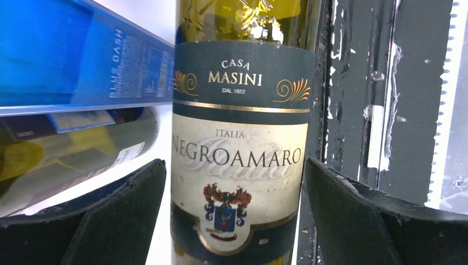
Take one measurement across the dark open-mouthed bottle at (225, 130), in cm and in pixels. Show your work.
True size ≈ 6.2 cm
Opposite edges: (173, 128), (305, 135)
Size in the image = sqrt((305 - 173)^2 + (135 - 128)^2) = 132 px
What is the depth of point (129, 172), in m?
0.307
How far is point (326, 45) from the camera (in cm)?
25.8
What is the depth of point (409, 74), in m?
0.248
